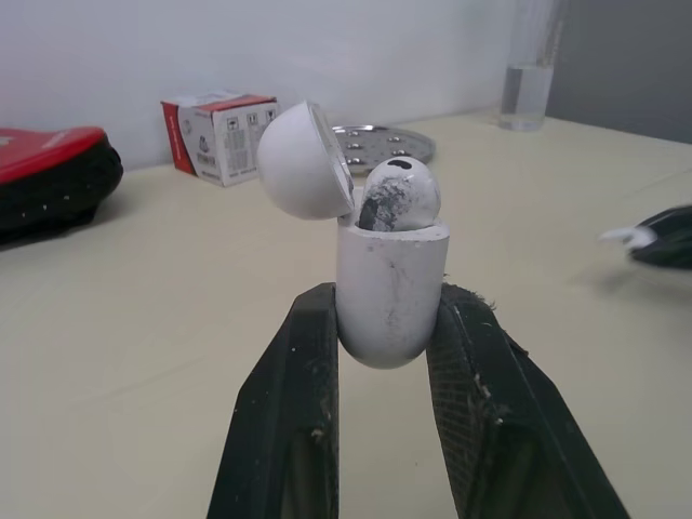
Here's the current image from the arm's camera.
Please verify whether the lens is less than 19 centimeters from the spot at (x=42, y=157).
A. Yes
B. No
B.

